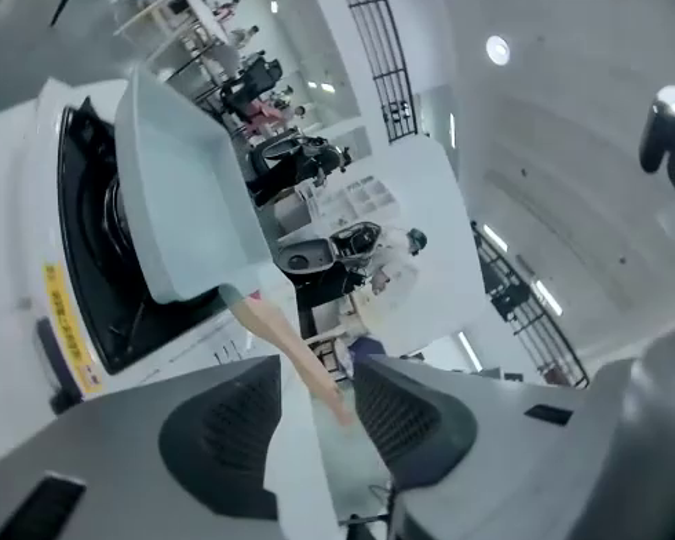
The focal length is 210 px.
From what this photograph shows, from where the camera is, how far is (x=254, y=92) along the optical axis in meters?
1.824

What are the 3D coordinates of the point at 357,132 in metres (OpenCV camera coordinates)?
(0.463, -2.897, 3.860)

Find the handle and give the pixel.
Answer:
[294,350]

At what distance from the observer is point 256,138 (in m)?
3.382

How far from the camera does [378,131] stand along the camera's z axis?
3942mm

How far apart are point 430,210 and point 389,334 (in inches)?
74.88

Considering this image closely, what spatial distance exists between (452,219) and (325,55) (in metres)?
3.986

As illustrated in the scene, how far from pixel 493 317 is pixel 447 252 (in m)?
2.227

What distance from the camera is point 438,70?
3.210 meters

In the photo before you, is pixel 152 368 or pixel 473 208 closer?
pixel 152 368

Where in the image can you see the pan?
[179,194]

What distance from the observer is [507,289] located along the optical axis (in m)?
3.672

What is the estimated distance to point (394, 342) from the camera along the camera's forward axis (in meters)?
2.344

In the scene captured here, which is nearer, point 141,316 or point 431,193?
point 141,316

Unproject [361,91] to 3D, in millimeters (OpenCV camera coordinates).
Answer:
(539, -3509, 3262)

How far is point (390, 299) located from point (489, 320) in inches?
105.52

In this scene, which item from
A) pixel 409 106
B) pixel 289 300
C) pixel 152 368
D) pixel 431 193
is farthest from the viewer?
pixel 409 106

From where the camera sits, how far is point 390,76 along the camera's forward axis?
3.202 m

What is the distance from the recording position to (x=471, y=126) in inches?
159.57
